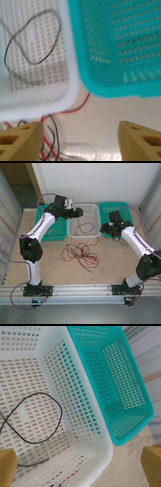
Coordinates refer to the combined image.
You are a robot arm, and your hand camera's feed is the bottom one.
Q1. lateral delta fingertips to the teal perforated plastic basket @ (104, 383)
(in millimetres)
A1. For the teal perforated plastic basket @ (104, 383): 104 millimetres to the right.

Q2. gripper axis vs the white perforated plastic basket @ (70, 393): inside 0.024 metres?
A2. no

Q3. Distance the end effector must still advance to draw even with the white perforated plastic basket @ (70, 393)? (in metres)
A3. The white perforated plastic basket @ (70, 393): 0.236 metres.

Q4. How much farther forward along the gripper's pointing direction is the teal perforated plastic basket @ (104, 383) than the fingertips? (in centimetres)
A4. Approx. 41.7 centimetres.

